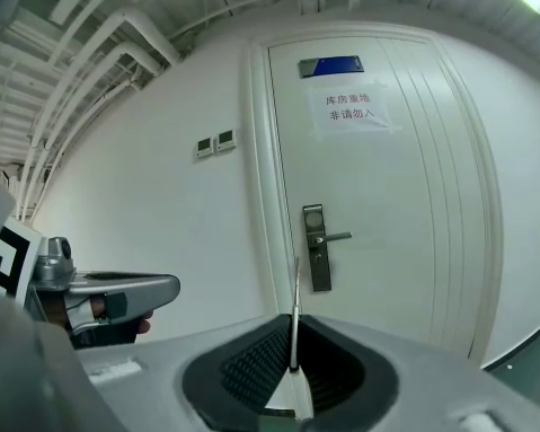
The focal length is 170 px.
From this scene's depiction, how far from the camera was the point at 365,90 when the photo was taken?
0.562 m

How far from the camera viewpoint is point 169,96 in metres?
0.834

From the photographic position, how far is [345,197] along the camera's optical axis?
578 millimetres

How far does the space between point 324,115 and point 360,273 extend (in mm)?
633

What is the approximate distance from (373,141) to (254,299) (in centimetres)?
78.9

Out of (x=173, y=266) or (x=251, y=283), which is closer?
(x=251, y=283)

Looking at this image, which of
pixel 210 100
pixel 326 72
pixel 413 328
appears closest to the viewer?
pixel 413 328

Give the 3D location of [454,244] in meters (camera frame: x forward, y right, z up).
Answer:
(0.438, 0.728, -0.100)

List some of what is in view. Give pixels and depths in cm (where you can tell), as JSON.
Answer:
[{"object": "paper notice", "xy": [347, 106], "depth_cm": 58.3}, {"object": "thin metal key", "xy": [295, 308]}]

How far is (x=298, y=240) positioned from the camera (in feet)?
2.042

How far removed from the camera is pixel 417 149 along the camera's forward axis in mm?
500

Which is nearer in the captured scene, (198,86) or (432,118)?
(432,118)

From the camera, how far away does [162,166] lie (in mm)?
809

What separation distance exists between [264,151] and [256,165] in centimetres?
6.1

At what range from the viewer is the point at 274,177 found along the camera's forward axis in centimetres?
64.4

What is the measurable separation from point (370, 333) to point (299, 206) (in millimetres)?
572

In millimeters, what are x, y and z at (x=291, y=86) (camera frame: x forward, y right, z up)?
(651, 76, 568)

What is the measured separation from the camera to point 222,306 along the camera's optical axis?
0.698 metres
